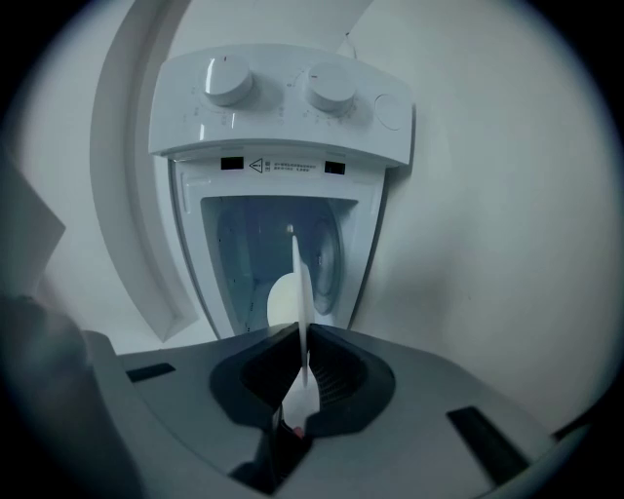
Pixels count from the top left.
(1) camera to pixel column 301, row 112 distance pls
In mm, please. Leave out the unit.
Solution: 86
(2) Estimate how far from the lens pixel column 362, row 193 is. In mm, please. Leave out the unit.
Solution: 159
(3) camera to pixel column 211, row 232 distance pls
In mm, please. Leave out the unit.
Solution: 146
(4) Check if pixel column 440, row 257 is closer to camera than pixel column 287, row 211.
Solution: yes
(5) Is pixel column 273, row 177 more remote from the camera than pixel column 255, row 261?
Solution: no
